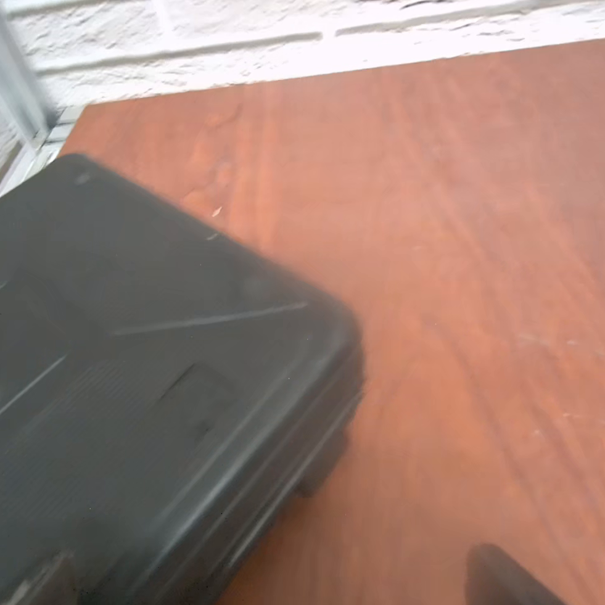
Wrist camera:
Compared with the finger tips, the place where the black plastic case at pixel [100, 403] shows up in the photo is higher.
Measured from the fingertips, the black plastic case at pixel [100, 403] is 7.3 cm away.
